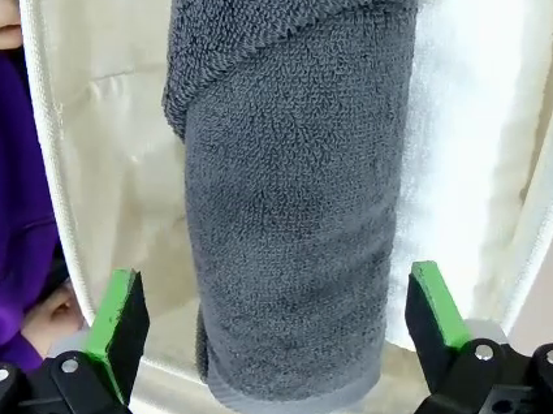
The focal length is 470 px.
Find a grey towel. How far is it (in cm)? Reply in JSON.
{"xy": [292, 31], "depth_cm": 12.6}
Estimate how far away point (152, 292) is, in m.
0.304
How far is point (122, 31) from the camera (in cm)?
24.9
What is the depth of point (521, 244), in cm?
15.3
